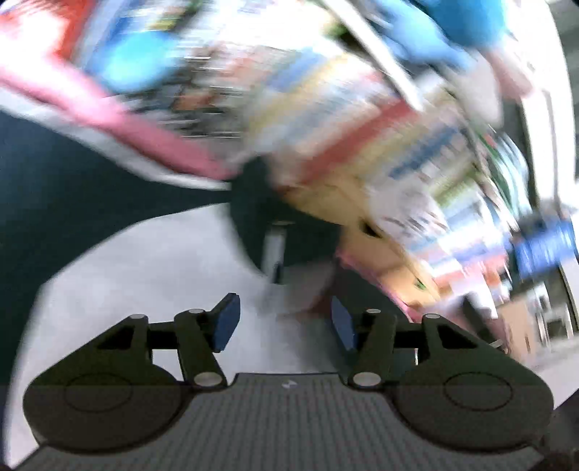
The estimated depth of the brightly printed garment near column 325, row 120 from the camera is 13 inches.
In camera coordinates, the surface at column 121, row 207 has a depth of 7 inches.
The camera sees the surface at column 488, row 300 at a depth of 21 inches.
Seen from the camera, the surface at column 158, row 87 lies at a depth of 9 inches.
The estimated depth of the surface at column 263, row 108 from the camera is 13 inches.
